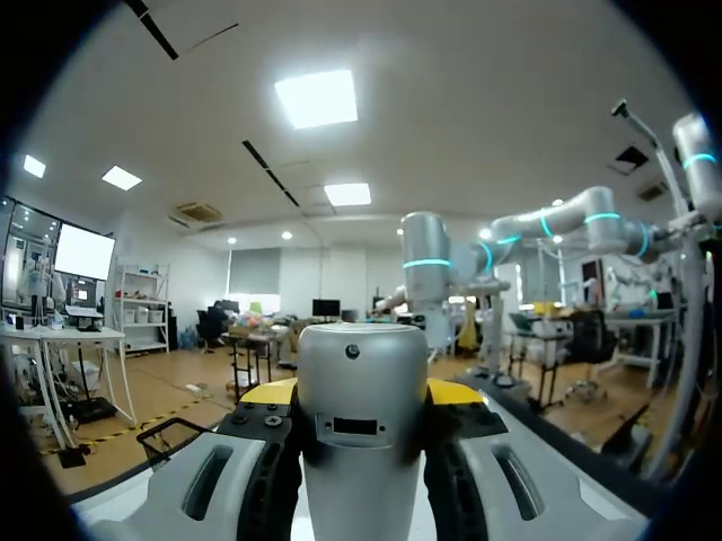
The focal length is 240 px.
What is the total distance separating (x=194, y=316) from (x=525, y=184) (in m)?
6.709

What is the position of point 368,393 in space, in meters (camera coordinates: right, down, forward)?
(0.001, 0.037, 0.071)

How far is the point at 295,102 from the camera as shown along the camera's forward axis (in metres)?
1.462

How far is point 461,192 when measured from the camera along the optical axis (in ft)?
10.290

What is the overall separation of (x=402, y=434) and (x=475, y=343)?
429.2cm

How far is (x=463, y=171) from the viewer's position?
8.651 feet

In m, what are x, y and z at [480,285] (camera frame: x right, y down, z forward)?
(0.958, 0.058, 1.865)

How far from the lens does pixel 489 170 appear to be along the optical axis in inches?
99.25

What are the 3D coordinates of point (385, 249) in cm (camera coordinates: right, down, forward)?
(40.4, -63.6, 515.9)

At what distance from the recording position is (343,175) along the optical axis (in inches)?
111.03

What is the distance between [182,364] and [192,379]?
0.779 metres

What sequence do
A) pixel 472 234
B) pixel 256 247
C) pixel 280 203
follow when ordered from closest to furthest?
pixel 280 203 < pixel 472 234 < pixel 256 247

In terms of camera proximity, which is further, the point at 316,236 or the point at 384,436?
the point at 316,236

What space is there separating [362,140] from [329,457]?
8.390ft

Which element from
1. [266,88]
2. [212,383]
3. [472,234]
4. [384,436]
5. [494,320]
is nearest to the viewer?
[384,436]

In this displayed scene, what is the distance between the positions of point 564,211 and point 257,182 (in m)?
3.247

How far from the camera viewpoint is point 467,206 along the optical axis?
11.789ft

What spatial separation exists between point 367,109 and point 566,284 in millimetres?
4972

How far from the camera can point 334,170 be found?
8.871ft

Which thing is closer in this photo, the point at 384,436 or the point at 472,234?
the point at 384,436

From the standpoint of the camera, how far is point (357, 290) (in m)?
5.038

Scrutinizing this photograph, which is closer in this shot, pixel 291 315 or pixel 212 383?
pixel 212 383

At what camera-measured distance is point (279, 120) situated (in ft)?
5.692
